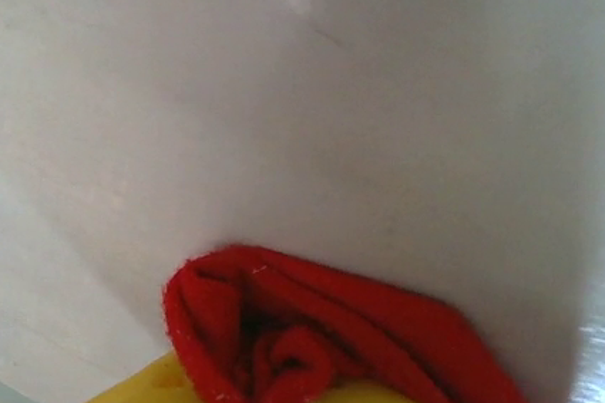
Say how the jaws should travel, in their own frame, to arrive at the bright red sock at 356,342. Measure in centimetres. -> 1.4 centimetres right, 1.6 centimetres up, 0.9 centimetres back.
